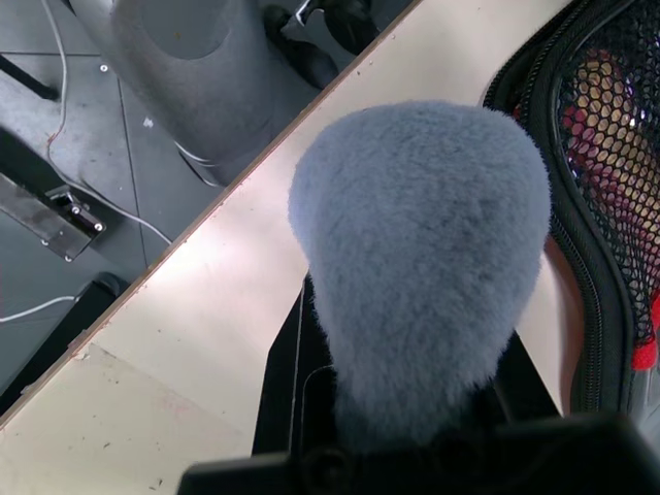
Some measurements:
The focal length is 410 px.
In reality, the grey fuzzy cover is 1.4 in wide.
